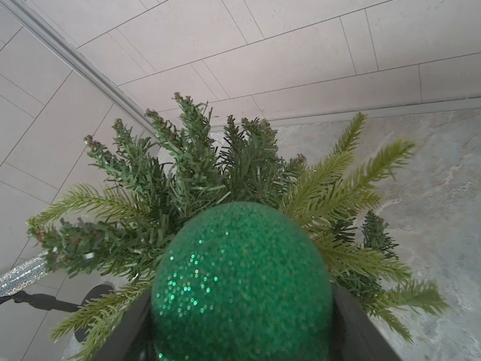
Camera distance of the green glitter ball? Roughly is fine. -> about 7 centimeters
